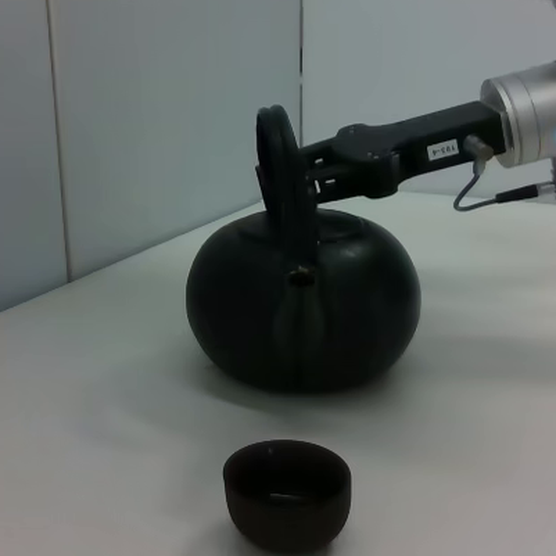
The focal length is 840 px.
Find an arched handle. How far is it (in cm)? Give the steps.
Location: (290, 203)
Edge pixels: (263, 108), (308, 264)
Span in pixels = sqrt((308 - 263)^2 + (264 - 108)^2) = 162 px
Physical span ≈ 8.7 cm
Distance from the camera = focal length * physical span / span in pixels = 840 * 8.7 / 162 = 45.1 cm
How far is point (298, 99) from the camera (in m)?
0.950
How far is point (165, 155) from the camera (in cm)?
76.4
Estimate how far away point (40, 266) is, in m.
0.657
